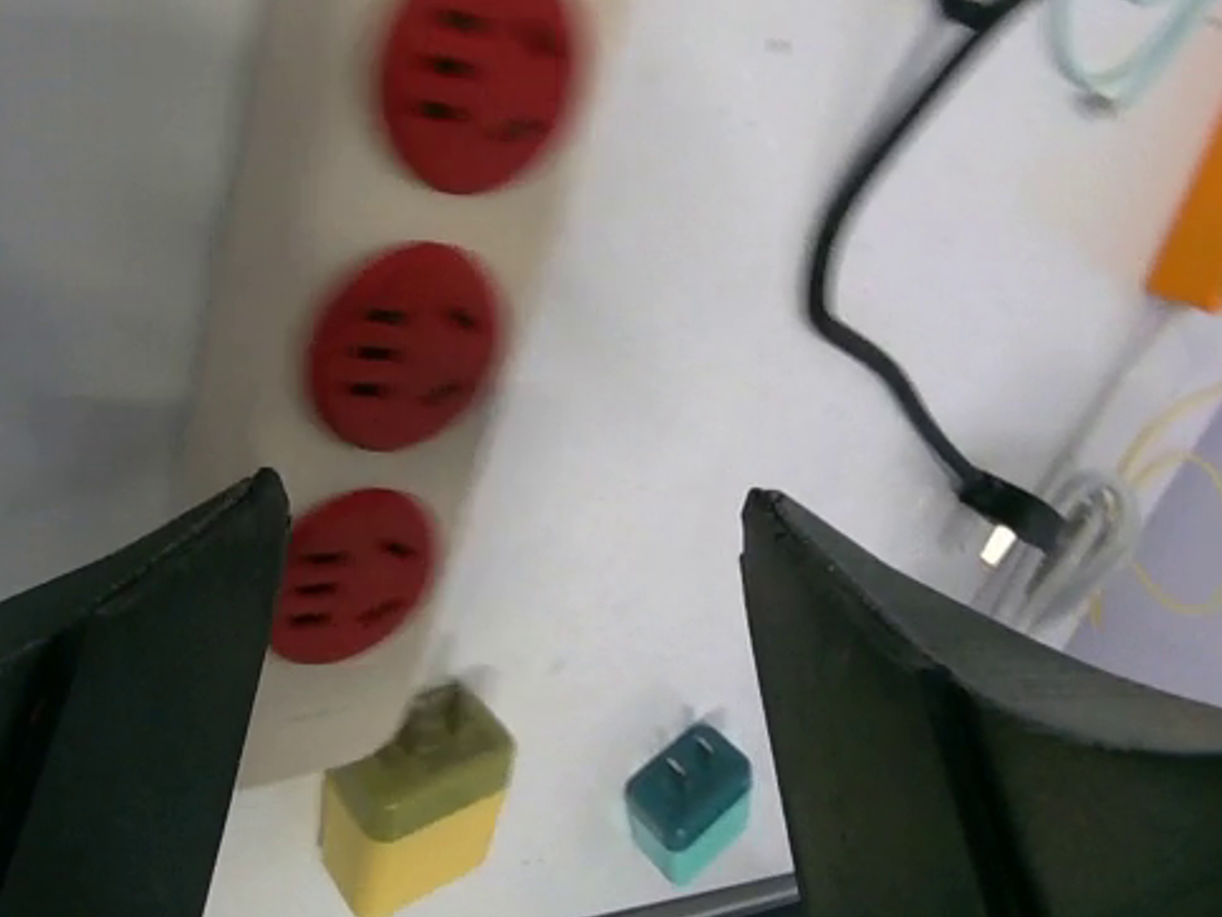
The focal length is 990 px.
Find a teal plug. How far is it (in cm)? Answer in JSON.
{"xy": [688, 802], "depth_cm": 34.5}
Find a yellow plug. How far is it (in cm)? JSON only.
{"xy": [410, 799], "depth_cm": 22.8}
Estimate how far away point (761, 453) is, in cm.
30.8
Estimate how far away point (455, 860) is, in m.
0.250
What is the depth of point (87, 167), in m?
0.147
